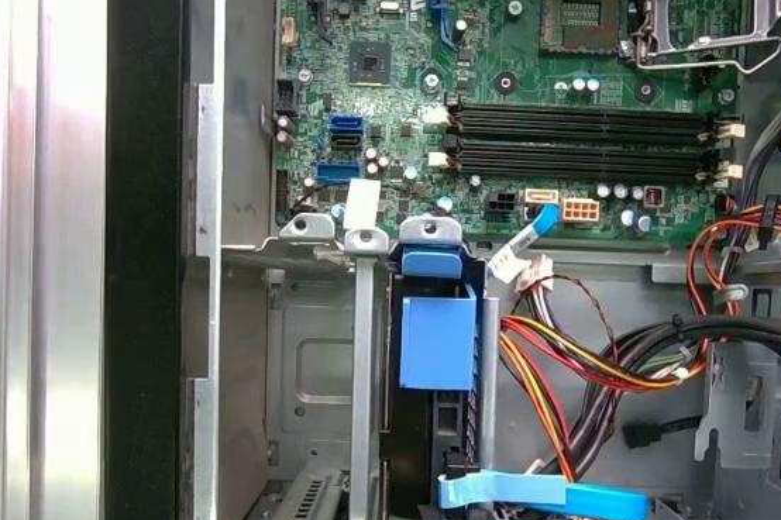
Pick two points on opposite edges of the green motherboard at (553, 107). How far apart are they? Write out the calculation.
Actual size ≈ 24.4 cm
Edges: (277, 98), (733, 113)
Size in the image = sqrt((733 - 277)^2 + (113 - 98)^2) = 456 px
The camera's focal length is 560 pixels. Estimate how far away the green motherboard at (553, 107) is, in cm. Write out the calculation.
Distance from the camera = focal length * actual size / size in the image = 560 * 24.4 / 456 = 30.0 cm
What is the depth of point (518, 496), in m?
0.152
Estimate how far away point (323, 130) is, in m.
0.294
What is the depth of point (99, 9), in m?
0.305
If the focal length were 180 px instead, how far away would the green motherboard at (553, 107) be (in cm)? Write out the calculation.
Distance from the camera = focal length * actual size / size in the image = 180 * 24.4 / 456 = 9.6 cm
